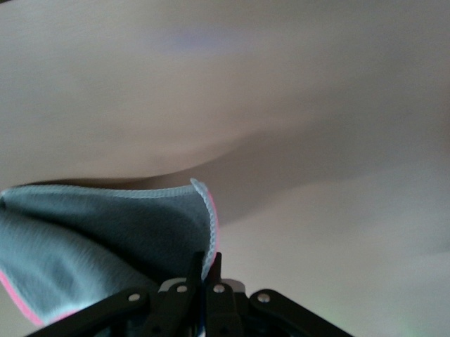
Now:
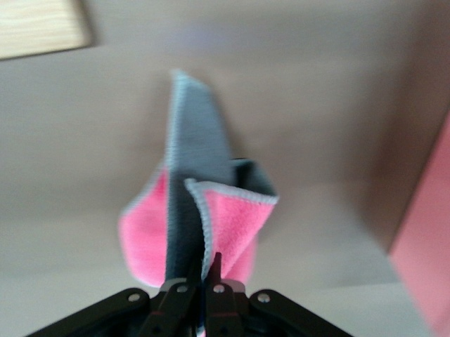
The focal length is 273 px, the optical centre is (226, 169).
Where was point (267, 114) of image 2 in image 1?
[393, 29]
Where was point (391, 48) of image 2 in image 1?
out of view
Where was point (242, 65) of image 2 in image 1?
out of view
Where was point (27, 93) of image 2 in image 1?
[79, 34]
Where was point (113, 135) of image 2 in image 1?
[189, 84]
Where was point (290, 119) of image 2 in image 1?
[424, 34]
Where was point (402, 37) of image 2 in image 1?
out of view
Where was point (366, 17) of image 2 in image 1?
out of view
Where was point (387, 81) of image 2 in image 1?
out of view
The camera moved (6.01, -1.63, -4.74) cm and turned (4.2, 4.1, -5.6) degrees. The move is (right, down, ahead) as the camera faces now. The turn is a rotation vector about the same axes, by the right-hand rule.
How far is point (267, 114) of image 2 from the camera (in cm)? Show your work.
Match in image 1: (393, 29)
Lens distortion: small
Without the rotation = (393, 29) rotated by (-4.2, -4.1, 5.6) degrees = (373, 73)
Shift in x = 373 - 267 = 106 px
Pixels from centre = 373 - 226 = 147 px
Depth = (focal length · move right - pixels from centre · move ahead) / shift = (273 · 6.01 - 147 · (-4.74)) / 106 = (1640.73 - (-696.78)) / 106 = 2337.51 / 106 = 22.1 cm
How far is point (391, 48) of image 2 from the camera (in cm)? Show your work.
Match in image 1: out of view, so can't triangulate
Depth ≈ 19.8 cm
